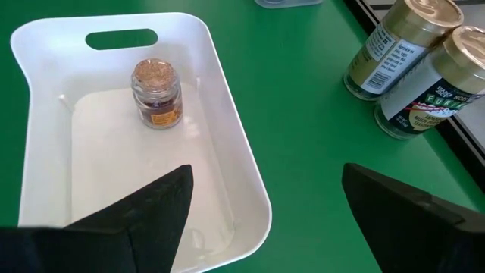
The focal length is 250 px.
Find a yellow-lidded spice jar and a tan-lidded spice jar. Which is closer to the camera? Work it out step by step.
Yellow-lidded spice jar: at (420, 21), depth ≈ 21.6 cm
Tan-lidded spice jar: at (155, 80), depth ≈ 19.6 cm
Depths: 19.6 < 21.6
Closer: tan-lidded spice jar
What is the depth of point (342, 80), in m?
0.320
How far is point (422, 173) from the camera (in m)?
0.269
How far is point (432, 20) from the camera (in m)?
0.213
